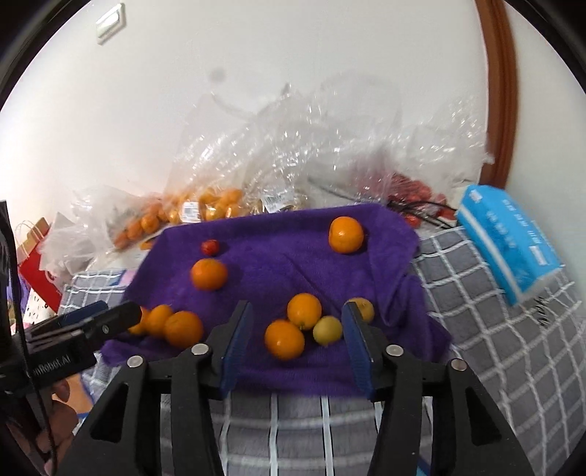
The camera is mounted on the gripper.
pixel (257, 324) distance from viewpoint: 21.1cm
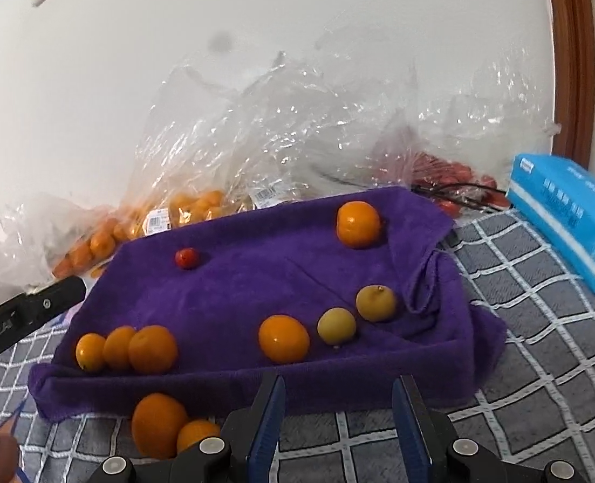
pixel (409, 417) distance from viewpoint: 8.0cm
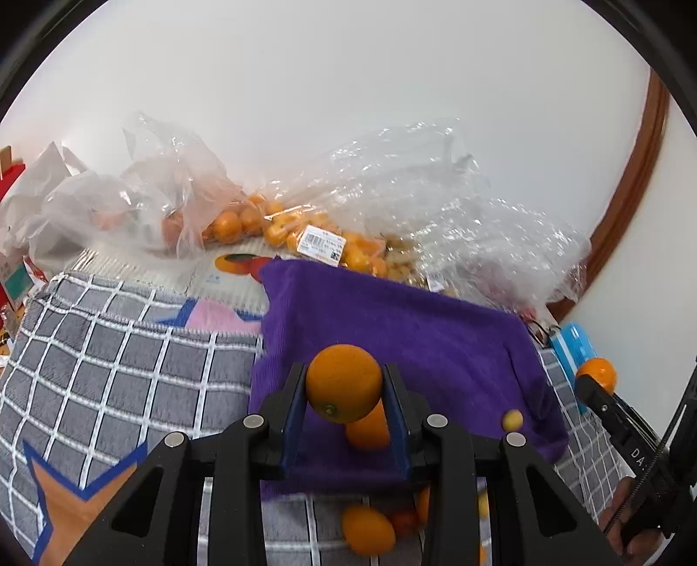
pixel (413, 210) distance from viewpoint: 33.6cm
